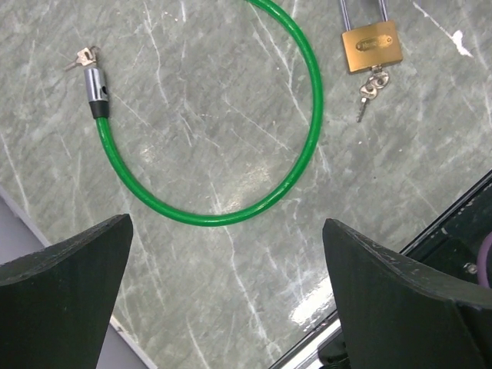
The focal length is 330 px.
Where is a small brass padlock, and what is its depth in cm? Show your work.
Location: (371, 41)
Endpoints: (342, 37), (395, 25)
Apparent size = √((395 - 342)² + (37 - 25)²) = 54 px
Real size ≈ 5.7 cm
Distance from the camera = focal length · real size / apparent size = 330 · 5.7 / 54 = 34.8 cm
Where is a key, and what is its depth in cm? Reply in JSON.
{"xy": [369, 91], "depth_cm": 37.0}
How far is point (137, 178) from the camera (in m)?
0.402
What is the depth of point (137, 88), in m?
0.402
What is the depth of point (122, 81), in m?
0.405
